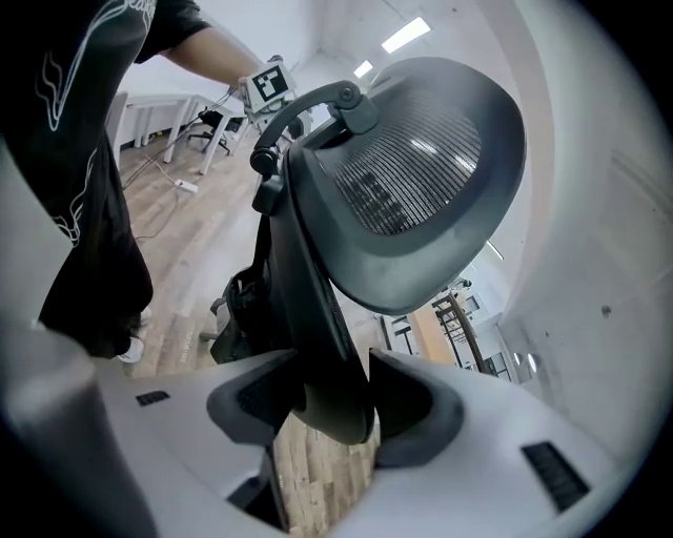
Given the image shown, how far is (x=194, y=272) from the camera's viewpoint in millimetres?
803

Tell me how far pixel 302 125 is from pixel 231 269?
1038 mm

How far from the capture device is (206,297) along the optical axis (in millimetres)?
793

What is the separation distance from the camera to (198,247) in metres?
0.897

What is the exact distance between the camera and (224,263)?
0.992 meters

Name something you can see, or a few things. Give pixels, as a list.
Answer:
- backrest (314, 315)

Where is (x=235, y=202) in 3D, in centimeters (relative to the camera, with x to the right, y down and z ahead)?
(-100.4, -67.1, 136.1)

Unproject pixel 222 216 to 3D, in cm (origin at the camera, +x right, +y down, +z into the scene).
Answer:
(-98.1, -45.5, 116.9)

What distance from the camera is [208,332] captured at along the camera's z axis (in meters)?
0.711

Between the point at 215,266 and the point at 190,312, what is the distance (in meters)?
0.356

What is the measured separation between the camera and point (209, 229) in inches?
40.44

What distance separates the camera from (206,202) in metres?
1.118

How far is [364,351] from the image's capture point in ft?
5.244
